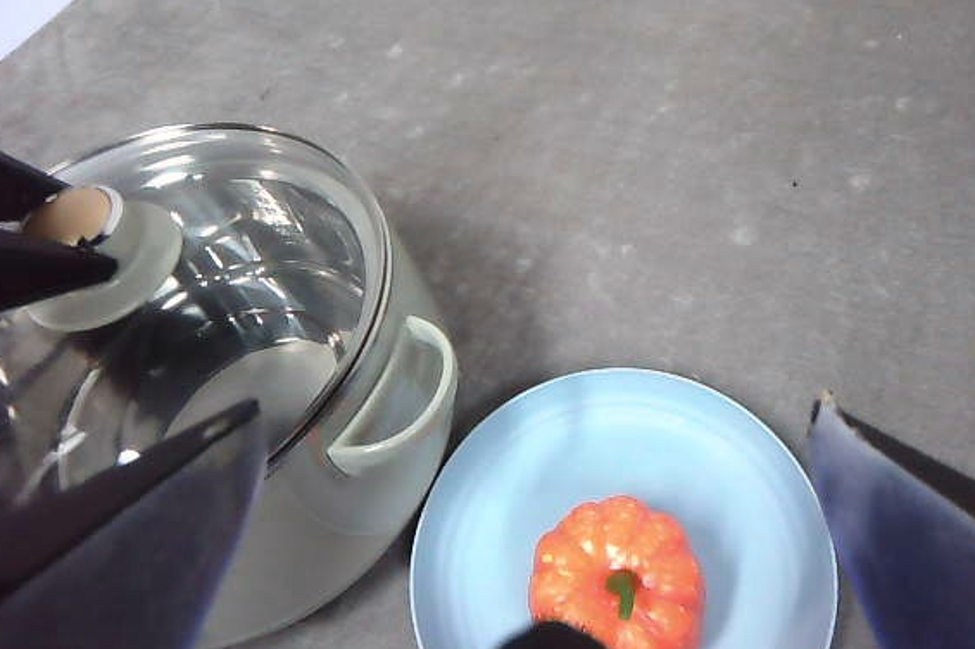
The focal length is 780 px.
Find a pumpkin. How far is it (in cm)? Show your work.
Location: (616, 565)
Edges: (551, 529), (699, 636)
Size in pixels = sqrt((699 - 551)^2 + (636 - 529)^2) = 183 px
Actual size ≈ 7.5 cm
Depth = focal length * actual size / size in pixels = 780 * 7.5 / 183 = 32.0 cm
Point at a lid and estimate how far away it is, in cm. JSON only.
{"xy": [249, 264], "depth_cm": 45.9}
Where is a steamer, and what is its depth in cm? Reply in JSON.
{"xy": [347, 499], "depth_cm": 33.8}
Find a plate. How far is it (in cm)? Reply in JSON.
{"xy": [715, 482], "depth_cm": 40.1}
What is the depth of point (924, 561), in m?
0.10
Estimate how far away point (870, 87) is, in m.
0.56
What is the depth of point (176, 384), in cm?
46.2
